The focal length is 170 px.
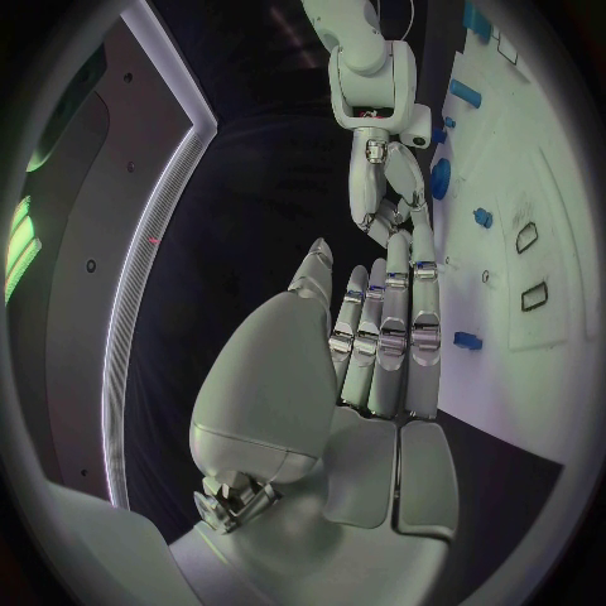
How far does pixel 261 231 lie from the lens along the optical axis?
73.2 centimetres

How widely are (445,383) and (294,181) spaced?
836mm

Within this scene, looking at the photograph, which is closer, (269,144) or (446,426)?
(446,426)

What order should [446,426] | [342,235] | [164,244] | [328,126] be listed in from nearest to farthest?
1. [446,426]
2. [342,235]
3. [328,126]
4. [164,244]

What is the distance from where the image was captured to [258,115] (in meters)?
1.003

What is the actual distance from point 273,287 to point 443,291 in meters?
0.570

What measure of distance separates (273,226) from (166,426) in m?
1.058

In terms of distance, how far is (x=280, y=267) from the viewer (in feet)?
2.208

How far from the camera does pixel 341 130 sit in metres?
0.748

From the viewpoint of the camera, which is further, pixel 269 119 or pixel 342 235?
pixel 269 119

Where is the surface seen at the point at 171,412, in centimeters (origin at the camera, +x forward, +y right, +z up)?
(69.5, -74.0, -47.9)

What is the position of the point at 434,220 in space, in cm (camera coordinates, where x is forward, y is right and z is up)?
(25.6, 24.7, 12.8)

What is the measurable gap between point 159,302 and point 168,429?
2.064 ft

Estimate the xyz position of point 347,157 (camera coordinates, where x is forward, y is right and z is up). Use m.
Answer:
(0.703, 0.206, 0.572)

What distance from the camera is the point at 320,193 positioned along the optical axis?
2.274ft

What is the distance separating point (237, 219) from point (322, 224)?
1.449 ft

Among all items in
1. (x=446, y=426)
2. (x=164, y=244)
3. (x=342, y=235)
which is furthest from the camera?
(x=164, y=244)

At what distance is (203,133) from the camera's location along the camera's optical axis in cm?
109.8

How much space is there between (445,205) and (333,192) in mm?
542

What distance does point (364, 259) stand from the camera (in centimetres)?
59.0

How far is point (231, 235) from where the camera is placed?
781mm

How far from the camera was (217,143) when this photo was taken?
3.530ft
